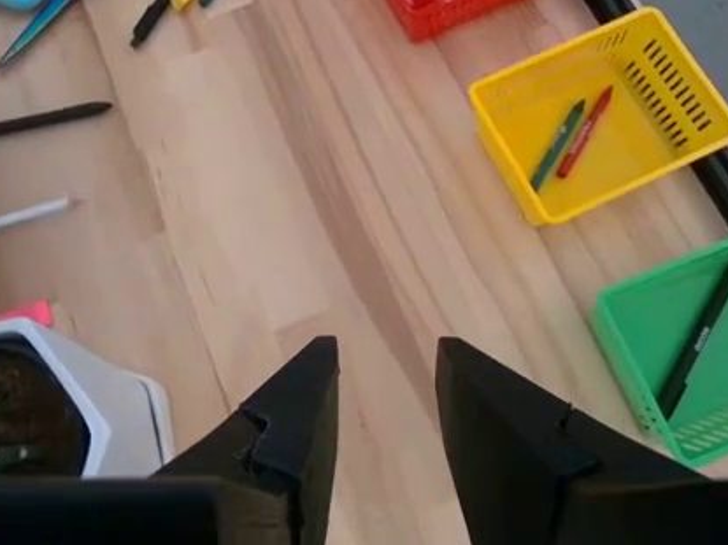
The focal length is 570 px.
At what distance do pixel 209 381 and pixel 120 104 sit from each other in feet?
0.78

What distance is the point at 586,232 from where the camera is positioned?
1.410 ft

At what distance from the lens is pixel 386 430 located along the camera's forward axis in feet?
1.29

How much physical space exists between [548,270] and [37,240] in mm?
384

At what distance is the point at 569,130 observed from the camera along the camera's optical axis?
17.36 inches

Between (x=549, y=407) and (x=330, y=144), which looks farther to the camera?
(x=330, y=144)

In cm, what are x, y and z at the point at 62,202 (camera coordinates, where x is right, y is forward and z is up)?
(-23.5, 43.0, 5.5)

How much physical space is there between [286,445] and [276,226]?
371mm

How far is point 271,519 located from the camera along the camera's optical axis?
4.6cm

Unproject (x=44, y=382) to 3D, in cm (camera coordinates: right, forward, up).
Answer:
(-16.3, 28.3, -5.6)

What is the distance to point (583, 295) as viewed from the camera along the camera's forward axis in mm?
418

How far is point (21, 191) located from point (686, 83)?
0.50m

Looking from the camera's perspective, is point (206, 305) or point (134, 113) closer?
point (206, 305)

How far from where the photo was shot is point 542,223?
394 mm

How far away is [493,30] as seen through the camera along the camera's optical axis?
471 millimetres

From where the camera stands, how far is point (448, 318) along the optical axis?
0.41 metres

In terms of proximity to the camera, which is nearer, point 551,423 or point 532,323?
point 551,423

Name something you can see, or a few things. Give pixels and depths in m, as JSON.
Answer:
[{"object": "yellow bin", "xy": [607, 109], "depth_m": 0.449}, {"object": "dark pen", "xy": [700, 337], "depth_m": 0.402}, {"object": "black pen", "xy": [23, 123], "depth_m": 0.440}]
